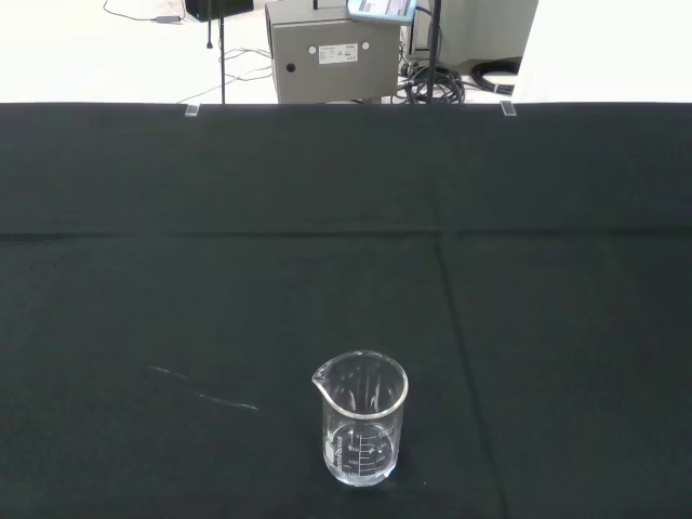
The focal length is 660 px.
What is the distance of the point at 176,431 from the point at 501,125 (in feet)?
2.209

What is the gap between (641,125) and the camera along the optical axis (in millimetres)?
1014

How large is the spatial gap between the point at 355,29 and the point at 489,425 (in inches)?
63.49

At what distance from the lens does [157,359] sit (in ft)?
2.101

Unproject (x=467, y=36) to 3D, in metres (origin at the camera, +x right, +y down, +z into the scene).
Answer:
(0.454, -0.862, 2.548)

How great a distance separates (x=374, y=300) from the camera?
71.0cm

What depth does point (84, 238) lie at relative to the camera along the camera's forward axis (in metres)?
0.776

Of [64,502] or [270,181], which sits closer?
[64,502]

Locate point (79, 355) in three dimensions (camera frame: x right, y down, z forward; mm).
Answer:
(-260, 92, 643)

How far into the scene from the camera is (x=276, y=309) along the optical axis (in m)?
0.696

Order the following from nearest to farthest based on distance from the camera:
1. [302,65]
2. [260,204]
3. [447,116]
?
1. [260,204]
2. [447,116]
3. [302,65]

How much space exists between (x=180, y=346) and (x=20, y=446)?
6.31 inches

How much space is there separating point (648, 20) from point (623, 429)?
3.441 ft

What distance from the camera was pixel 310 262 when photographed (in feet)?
2.479

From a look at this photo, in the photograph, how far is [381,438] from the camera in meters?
0.515

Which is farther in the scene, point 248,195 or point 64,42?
point 64,42

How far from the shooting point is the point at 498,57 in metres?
2.615

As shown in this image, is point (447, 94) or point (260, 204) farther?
point (447, 94)

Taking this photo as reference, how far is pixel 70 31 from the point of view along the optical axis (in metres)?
2.813

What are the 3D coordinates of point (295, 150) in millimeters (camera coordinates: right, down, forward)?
(-76, -156, 939)

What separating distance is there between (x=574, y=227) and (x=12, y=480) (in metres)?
0.654

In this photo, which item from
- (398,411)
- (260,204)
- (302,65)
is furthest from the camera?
(302,65)

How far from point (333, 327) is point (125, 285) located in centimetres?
23.2
